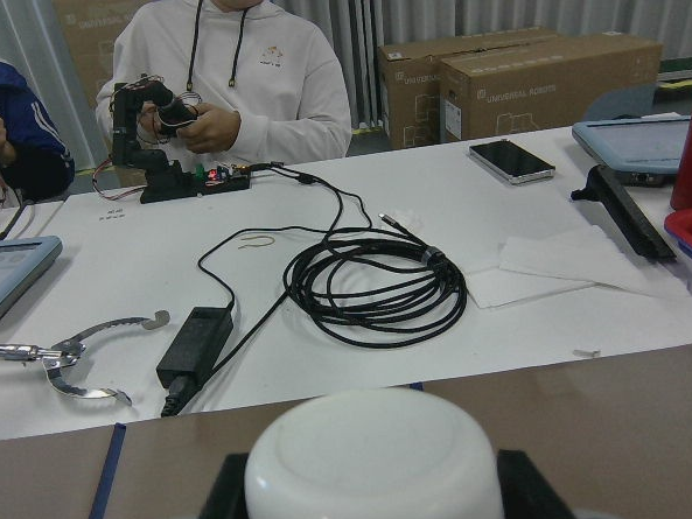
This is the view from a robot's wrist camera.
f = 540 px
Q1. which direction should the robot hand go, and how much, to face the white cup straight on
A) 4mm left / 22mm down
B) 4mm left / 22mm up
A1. B

